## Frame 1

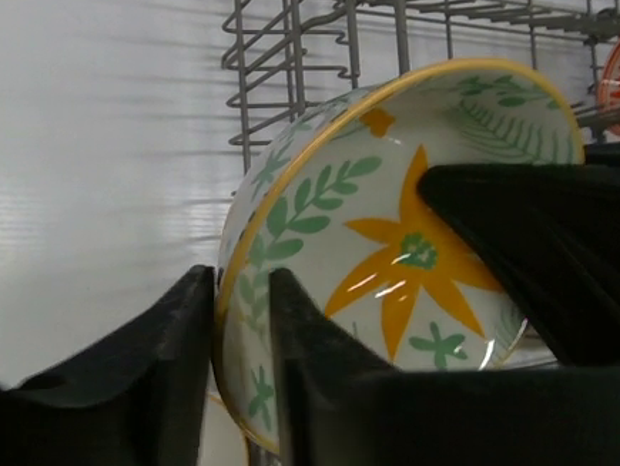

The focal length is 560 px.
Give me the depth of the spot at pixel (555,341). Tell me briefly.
About 17.4 cm from the camera.

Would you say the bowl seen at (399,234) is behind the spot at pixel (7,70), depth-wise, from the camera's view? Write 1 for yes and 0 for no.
0

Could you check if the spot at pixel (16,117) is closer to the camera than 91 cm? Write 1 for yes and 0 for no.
1

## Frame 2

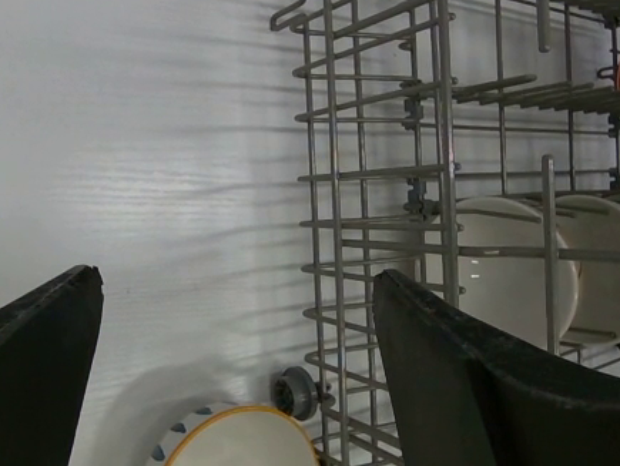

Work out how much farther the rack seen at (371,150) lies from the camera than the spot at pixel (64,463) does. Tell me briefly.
The rack seen at (371,150) is farther by 31.9 cm.

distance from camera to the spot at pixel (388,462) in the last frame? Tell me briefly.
Roughly 43.6 cm from the viewpoint.

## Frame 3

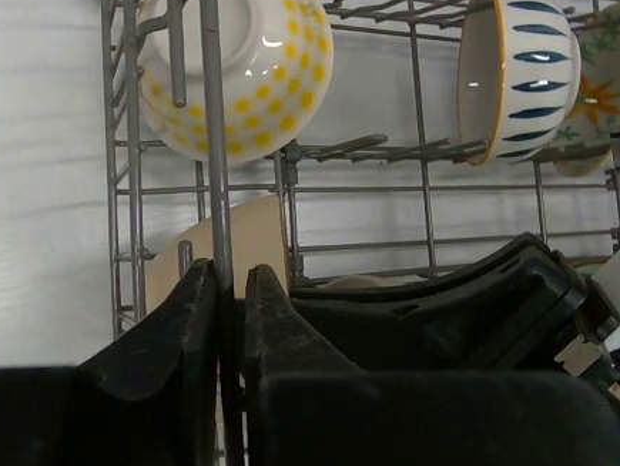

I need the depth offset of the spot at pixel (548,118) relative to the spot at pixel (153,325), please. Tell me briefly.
Roughly 20.3 cm farther from the camera.

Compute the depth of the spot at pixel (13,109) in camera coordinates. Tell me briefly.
Approximately 32.3 cm.

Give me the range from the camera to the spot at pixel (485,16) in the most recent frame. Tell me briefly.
Its depth is about 34.1 cm.

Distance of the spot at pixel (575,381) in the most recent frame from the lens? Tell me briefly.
3.6 cm from the camera.

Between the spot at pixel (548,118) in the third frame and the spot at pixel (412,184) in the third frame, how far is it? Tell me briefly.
Around 12.8 cm.

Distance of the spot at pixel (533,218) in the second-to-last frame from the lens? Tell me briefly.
38.7 cm, roughly.

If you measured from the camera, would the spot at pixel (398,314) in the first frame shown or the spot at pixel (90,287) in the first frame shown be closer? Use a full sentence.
The spot at pixel (398,314) in the first frame shown is nearer the lens.

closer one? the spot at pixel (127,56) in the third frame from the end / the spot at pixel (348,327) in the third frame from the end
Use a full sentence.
Pretty sure it's the spot at pixel (348,327) in the third frame from the end.

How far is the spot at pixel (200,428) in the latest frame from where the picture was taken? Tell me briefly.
Depth: 9.7 cm.

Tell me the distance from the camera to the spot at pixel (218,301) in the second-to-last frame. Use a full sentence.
The camera is 36.3 cm from the spot at pixel (218,301) in the second-to-last frame.

